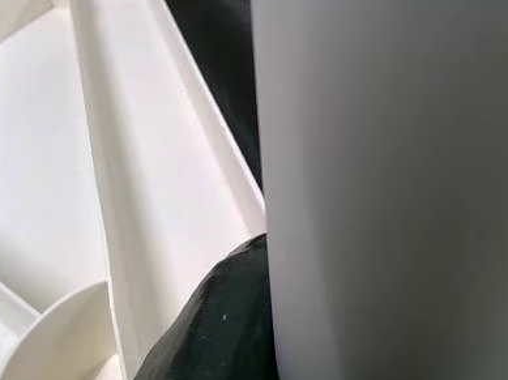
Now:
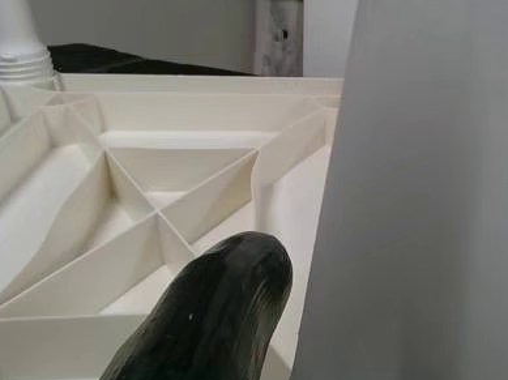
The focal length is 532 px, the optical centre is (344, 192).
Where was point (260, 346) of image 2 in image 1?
on the gripper
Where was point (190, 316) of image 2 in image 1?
on the gripper
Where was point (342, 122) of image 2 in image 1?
moved
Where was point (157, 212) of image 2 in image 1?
out of view
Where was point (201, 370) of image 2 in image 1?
on the gripper
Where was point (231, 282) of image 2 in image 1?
on the gripper
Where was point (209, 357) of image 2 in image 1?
on the gripper
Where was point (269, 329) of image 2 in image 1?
on the gripper
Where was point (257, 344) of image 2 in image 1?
on the gripper
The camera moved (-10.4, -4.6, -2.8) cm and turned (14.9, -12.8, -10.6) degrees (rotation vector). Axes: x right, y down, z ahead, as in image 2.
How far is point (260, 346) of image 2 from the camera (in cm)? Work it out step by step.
Same point in image 1: it moves with the camera, so can't triangulate
Depth ≈ 7.4 cm
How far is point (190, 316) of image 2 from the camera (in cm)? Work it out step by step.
Same point in image 1: it moves with the camera, so can't triangulate
Depth ≈ 6.5 cm
